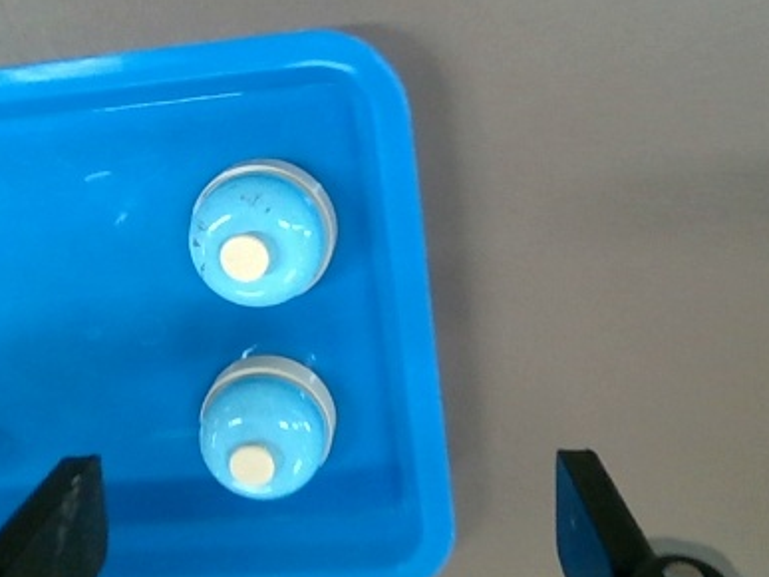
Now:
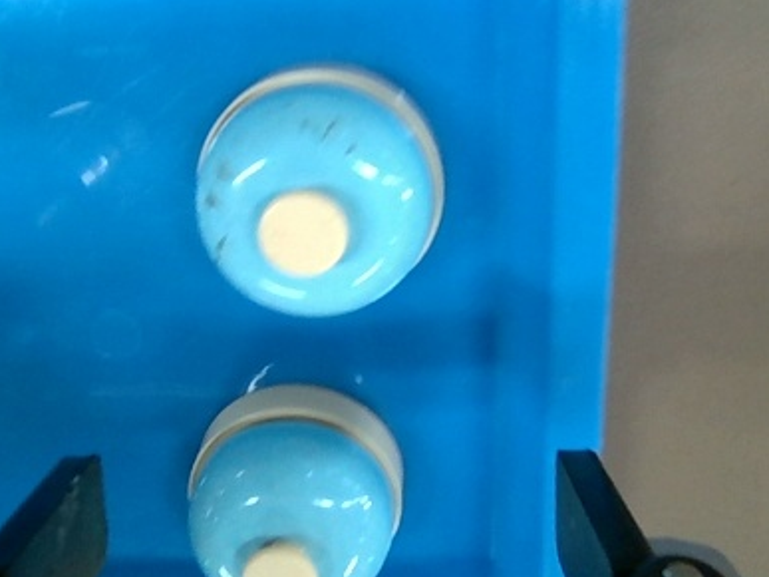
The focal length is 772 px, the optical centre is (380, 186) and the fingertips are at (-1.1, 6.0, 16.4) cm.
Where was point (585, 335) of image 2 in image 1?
[418, 308]
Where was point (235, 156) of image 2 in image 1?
[206, 217]
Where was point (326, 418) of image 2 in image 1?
[280, 373]
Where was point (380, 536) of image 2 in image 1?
[318, 445]
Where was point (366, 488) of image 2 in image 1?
[306, 415]
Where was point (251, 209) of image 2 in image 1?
[216, 247]
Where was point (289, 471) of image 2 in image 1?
[257, 403]
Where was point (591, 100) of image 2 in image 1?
[398, 174]
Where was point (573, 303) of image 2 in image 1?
[409, 291]
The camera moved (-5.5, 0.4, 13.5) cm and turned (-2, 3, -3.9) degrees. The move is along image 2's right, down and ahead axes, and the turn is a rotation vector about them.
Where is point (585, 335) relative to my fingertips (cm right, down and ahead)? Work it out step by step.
Same point in image 1: (418, 308)
Lens distortion: small
Corrected for the turn = (418, 308) rotated by (2, -3, 3.9) degrees = (370, 281)
Disparity in x = 370 - 585 = -215 px
Pixels from centre = 370 - 380 = -10 px
Depth = (focal length * move right - pixels from centre * move ahead) / disparity = (772 * (-5.5) - (-10) * 13.5) / (-215) = (-4246 - (-135)) / (-215) = -4111 / (-215) = 19.1 cm
Right of the camera = (x - centre x) * depth / focal length = (585 - 380) * 19.1 / 772 = 5.1 cm
Down from the camera = (y - centre y) * depth / focal length = (335 - 186) * 19.1 / 772 = 3.7 cm
From the fingertips = (right, down, depth) - fingertips = (5.1, 3.7, 19.1) - (-1.1, 6.0, 16.4) = (6.2, -2.3, 2.7) cm
Between the fingers? no
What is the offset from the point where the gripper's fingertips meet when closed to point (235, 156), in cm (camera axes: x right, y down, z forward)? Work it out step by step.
Same point in image 1: (206, 217)
Lens distortion: small
Corrected for the turn = (206, 217) rotated by (2, -3, 3.9) degrees = (162, 177)
Disparity in x = 162 - 235 = -73 px
Pixels from centre = 162 - 380 = -218 px
Depth = (focal length * move right - pixels from centre * move ahead) / disparity = (772 * (-5.5) - (-218) * 13.5) / (-73) = (-4246 - (-2943)) / (-73) = -1303 / (-73) = 17.8 cm
Right of the camera = (x - centre x) * depth / focal length = (235 - 380) * 17.8 / 772 = -3.3 cm
Down from the camera = (y - centre y) * depth / focal length = (156 - 186) * 17.8 / 772 = -0.7 cm
From the fingertips = (right, down, depth) - fingertips = (-3.3, -0.7, 17.8) - (-1.1, 6.0, 16.4) = (-2.2, -6.7, 1.4) cm
Between the fingers? no
